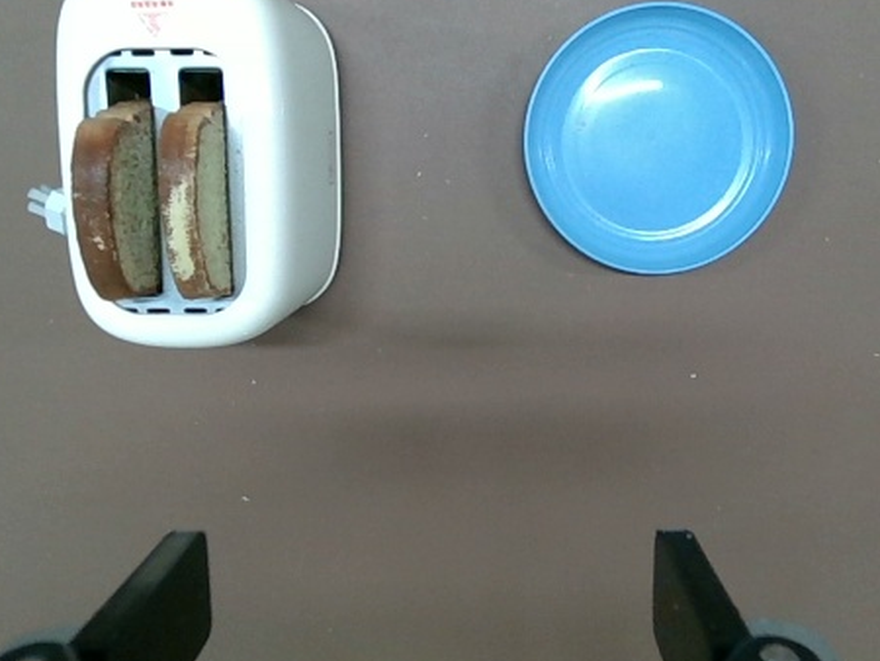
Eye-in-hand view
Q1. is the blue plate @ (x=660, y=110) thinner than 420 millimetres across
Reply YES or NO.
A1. YES.

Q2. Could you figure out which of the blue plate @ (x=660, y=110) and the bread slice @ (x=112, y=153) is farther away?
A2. The blue plate.

